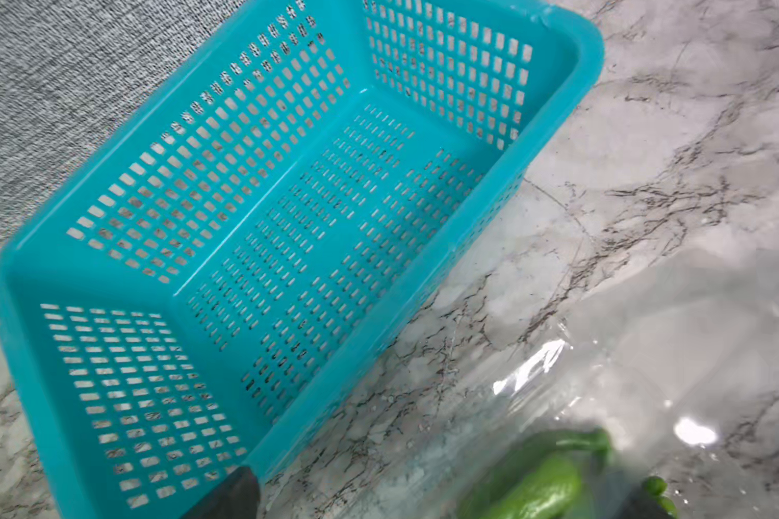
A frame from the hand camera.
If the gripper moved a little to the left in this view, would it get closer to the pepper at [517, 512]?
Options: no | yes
no
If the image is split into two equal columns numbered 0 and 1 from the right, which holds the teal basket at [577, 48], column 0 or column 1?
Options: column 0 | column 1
column 0
